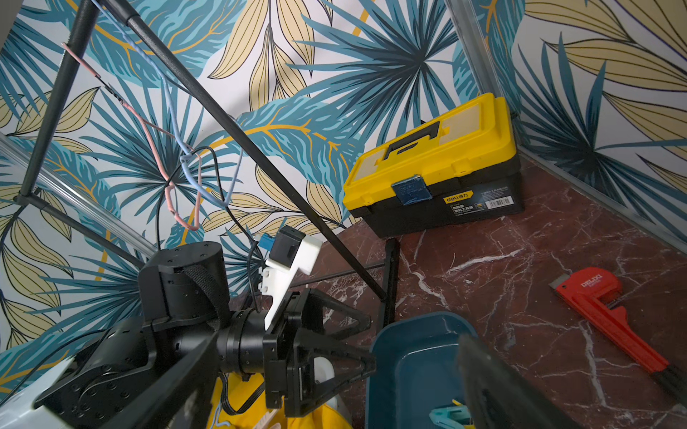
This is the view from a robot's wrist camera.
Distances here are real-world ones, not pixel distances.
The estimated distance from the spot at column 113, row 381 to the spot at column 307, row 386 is 16 cm.
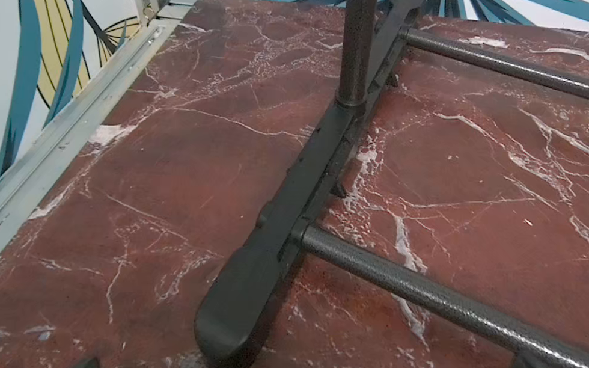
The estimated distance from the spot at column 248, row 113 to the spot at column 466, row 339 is 19 cm.
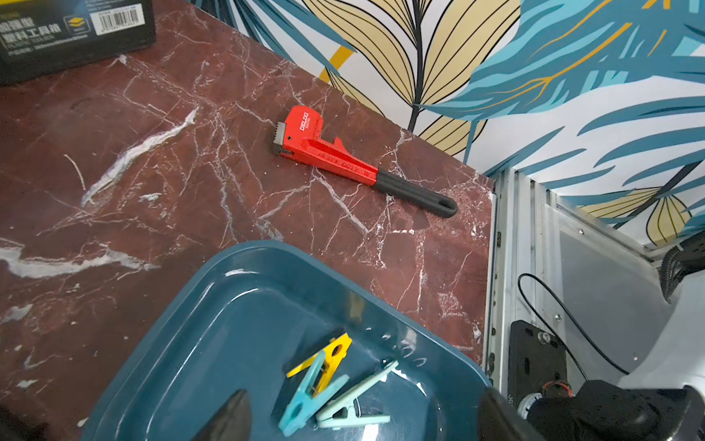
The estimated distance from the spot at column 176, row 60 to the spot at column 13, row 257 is 22 cm.
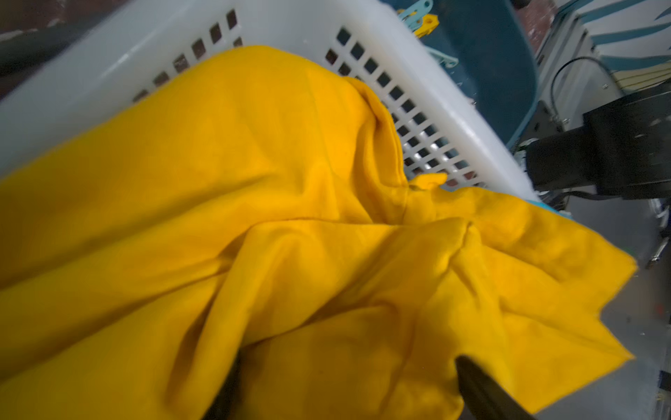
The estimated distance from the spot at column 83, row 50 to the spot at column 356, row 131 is 10 cm.
